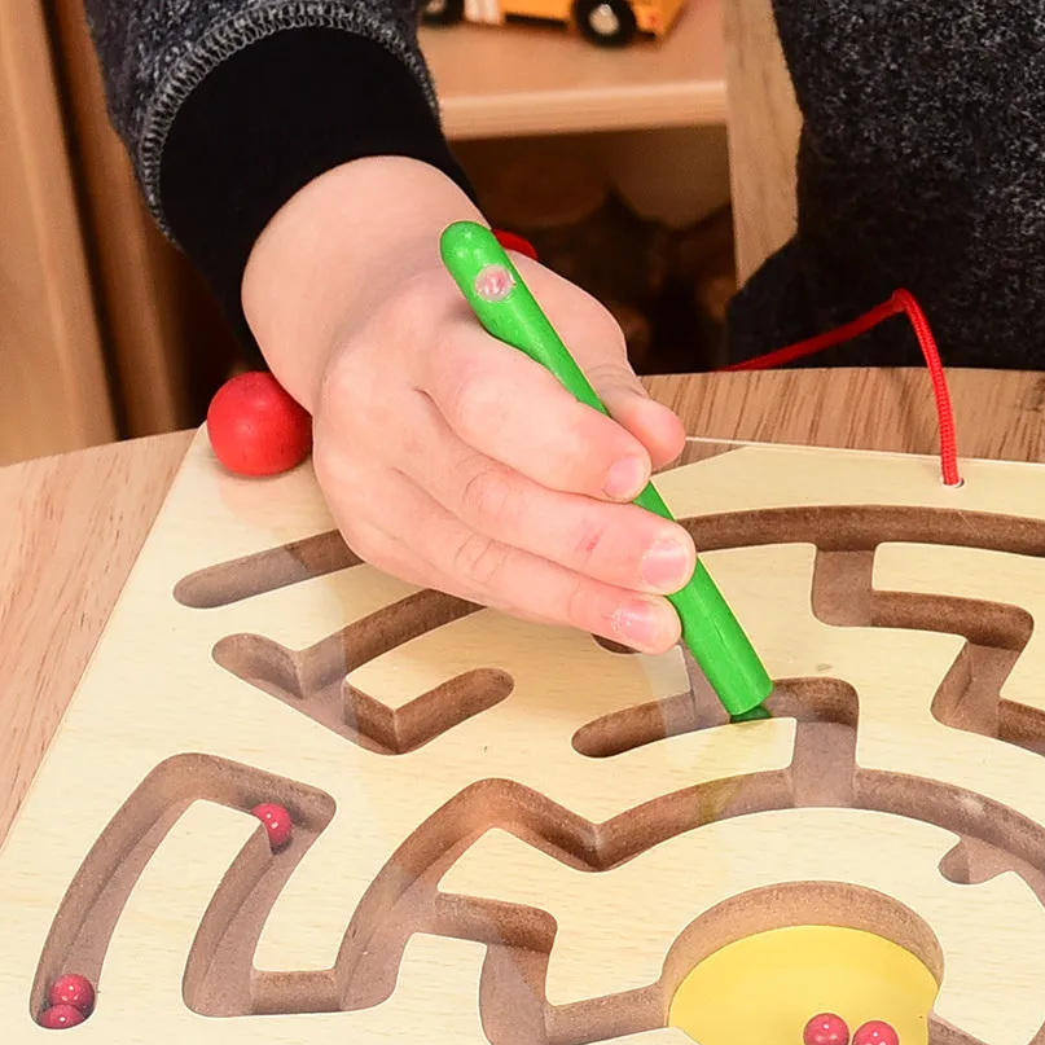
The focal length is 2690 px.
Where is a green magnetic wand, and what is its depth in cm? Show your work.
Location: (549, 352)
Endpoints: (456, 224), (763, 714)
Span in pixels = sqrt((763 - 456)**2 + (714 - 224)**2) = 578 px
Actual span ~ 9.9 cm
Depth = focal length * actual span / span in pixels = 2690 * 9.9 / 578 = 46.1 cm
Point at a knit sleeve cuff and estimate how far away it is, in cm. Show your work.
Location: (284, 139)
Endpoints: (167, 222), (400, 58)
Span in pixels = sqrt((400 - 167)**2 + (222 - 58)**2) = 285 px
Actual span ~ 5.6 cm
Depth = focal length * actual span / span in pixels = 2690 * 5.6 / 285 = 52.9 cm
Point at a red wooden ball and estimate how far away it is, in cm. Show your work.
Location: (258, 426)
Endpoints: (218, 391), (298, 462)
Span in pixels = sqrt((298 - 218)**2 + (462 - 391)**2) = 107 px
Actual span ~ 2.1 cm
Depth = focal length * actual span / span in pixels = 2690 * 2.1 / 107 = 52.8 cm
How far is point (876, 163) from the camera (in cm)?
62.1
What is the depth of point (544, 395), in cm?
45.3
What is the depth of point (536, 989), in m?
0.440
